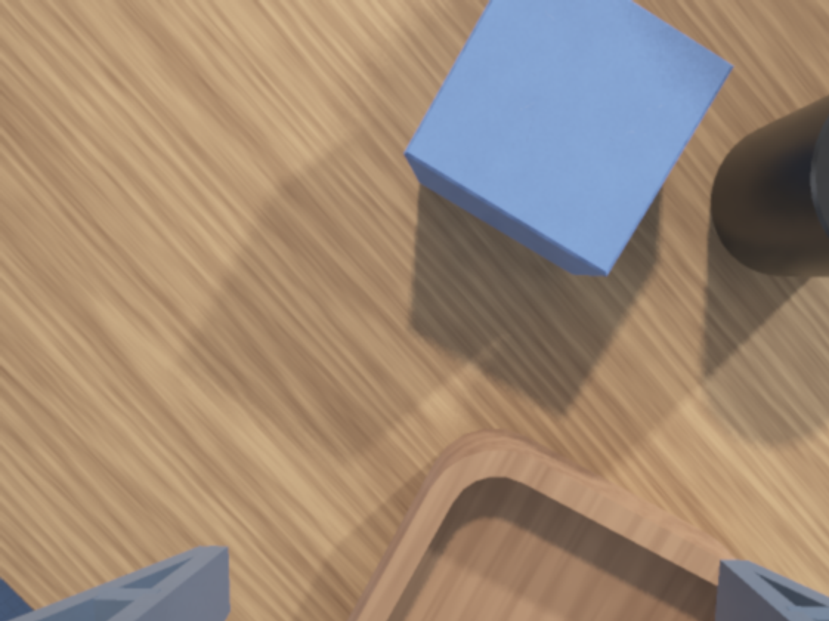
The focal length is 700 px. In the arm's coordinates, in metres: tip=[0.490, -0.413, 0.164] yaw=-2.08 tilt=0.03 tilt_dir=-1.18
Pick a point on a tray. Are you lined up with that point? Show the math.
Tray: at (532, 596)
Where the gripper would land: (470, 467)
Gap right in the image ≈ 0.020 m
Gap up in the image ≈ -0.045 m
Image right, in the arm's axes = (cos(yaw), sin(yaw)) = (cos(-2.08), sin(-2.08)) = (-0.487, -0.873)
Image up, in the arm's axes = (-sin(yaw), cos(yaw)) = (0.873, -0.487)
Move = gap right × image right + gap up × image up = 0.020 × (-0.487, -0.873) + (-0.045) × (0.873, -0.487) = (-0.049, 0.004) m
New position = tip + move = (0.490, -0.413) + (-0.049, 0.004) = (0.441, -0.409) m
Distance to move = √((-0.049)² + 0.004²) = 0.049 m
Lined up (within 0.02 m)? 0.049 ≥ 0.02, so no
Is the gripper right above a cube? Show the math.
Cube: at (565, 123)
Where the gripper would land: (470, 467)
Gap right in the image ≈ 0.017 m
Gap up in the image ≈ 0.080 m
Image right, in the arm's axes = (cos(yaw), sin(yaw)) = (cos(-2.08), sin(-2.08)) = (-0.487, -0.873)
Image up, in the arm's axes = (-sin(yaw), cos(yaw)) = (0.873, -0.487)
Move = gap right × image right + gap up × image up = 0.017 × (-0.487, -0.873) + 0.080 × (0.873, -0.487) = (0.062, -0.054) m
New position = tip + move = (0.490, -0.413) + (0.062, -0.054) = (0.552, -0.467) m
Distance to move = √(0.062² + (-0.054)²) = 0.082 m
Lined up (within 0.02 m)? 0.082 ≥ 0.02, so no
